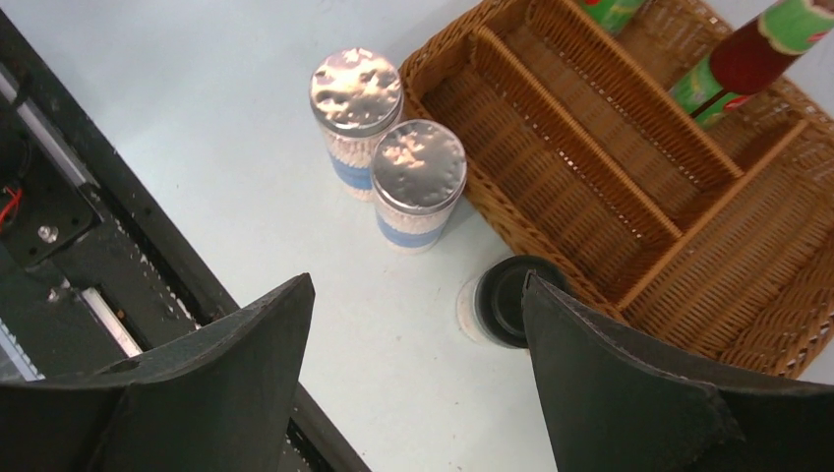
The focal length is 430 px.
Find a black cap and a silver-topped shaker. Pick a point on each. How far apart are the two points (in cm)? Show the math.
Black cap: pixel (499, 292), depth: about 27.9 cm
Silver-topped shaker: pixel (354, 81), depth: about 26.1 cm
Gap across the image: about 16.1 cm
Depth gap = 27.9 - 26.1 = 1.8 cm
Total distance = sqrt(gap across the image^2 + depth gap^2) = sqrt(16.1^2 + 1.8^2) = 16.2 cm
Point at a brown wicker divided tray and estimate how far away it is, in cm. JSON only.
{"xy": [696, 196], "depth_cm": 40.8}
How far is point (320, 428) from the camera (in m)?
0.355
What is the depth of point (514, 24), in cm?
42.9
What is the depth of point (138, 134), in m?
0.401
